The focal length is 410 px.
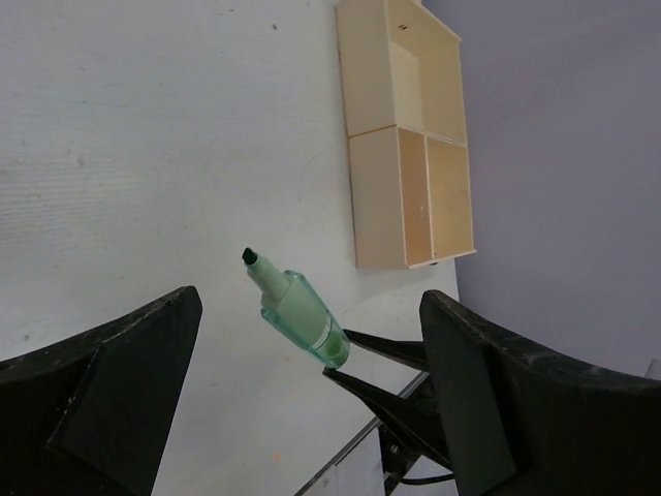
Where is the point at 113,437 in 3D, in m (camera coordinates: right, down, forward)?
(-0.048, 0.042, 0.092)

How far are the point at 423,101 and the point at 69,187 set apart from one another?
21.95 inches

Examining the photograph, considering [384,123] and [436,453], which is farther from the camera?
[384,123]

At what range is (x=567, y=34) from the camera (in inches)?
24.71

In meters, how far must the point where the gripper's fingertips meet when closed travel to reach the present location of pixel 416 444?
0.144

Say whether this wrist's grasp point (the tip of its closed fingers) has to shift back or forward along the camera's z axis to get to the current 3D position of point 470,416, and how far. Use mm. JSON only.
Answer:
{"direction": "back", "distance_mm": 49}

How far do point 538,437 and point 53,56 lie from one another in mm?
329

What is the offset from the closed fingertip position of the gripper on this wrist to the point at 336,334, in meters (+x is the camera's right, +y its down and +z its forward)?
(0.013, 0.029, 0.078)

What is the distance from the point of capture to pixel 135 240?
0.988ft

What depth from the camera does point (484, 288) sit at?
2.602 feet

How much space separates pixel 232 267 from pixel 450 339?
281 millimetres

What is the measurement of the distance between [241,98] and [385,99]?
175 mm

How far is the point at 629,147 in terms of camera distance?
0.612 m

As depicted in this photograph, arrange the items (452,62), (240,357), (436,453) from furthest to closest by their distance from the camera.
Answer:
(452,62)
(240,357)
(436,453)

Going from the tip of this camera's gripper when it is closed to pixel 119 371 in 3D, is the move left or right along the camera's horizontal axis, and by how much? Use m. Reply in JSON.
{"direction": "left", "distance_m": 0.042}

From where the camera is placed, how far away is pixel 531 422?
0.234 feet

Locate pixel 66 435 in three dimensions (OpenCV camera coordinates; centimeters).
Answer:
(-4.8, 3.4, 7.5)

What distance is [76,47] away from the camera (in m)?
0.273

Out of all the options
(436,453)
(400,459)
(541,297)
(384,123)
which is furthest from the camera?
(541,297)

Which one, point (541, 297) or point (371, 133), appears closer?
point (371, 133)

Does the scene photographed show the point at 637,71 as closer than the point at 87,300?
No

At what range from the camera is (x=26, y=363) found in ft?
0.261

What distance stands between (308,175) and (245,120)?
9.7 cm

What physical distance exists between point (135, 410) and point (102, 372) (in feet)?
0.068

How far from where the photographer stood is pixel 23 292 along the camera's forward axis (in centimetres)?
24.5

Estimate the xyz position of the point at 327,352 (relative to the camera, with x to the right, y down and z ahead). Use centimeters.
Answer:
(0.3, 5.6, 22.7)

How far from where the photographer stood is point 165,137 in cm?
32.1
